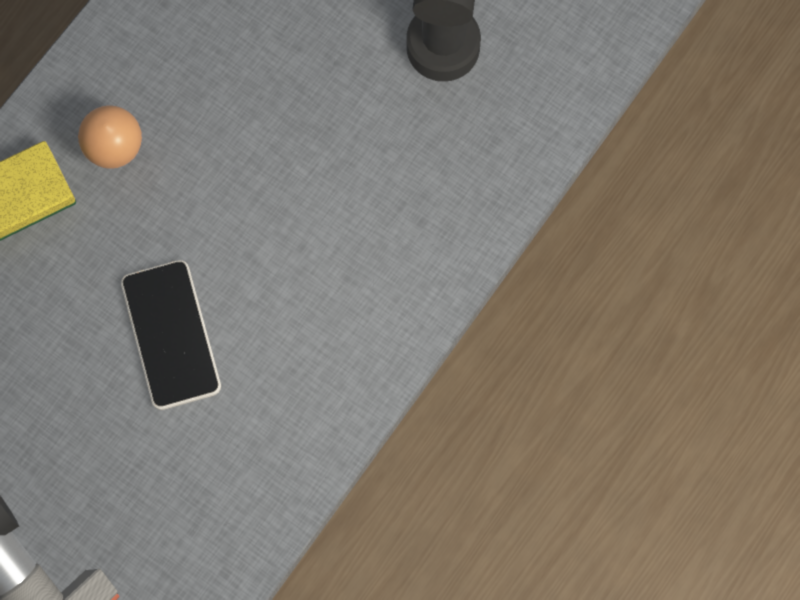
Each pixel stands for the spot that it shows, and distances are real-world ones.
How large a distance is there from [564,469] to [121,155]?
1055 mm

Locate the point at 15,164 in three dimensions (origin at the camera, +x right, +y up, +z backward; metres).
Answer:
(-0.408, 0.144, -1.958)

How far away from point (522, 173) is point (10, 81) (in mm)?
1226

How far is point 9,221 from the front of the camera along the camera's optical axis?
194.0 cm

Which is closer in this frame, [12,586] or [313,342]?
[12,586]

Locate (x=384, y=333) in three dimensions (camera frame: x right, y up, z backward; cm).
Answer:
(-1.6, -3.5, -193.1)

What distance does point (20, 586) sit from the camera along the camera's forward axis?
1.655 meters

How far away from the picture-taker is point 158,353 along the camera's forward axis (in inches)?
75.47

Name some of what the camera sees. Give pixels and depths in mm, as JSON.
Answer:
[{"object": "phone", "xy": [170, 335], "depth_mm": 1922}]

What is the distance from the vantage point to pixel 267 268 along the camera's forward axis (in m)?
1.951

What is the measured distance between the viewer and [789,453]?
2755 mm

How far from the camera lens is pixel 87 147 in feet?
6.347

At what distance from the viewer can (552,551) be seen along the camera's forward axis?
106.89 inches

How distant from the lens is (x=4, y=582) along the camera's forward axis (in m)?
1.653

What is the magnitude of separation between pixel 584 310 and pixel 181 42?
0.996m

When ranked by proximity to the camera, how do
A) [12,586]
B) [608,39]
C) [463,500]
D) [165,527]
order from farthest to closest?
[463,500] → [608,39] → [165,527] → [12,586]

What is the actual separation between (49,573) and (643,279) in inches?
49.30

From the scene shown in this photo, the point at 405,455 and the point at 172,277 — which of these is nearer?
the point at 172,277
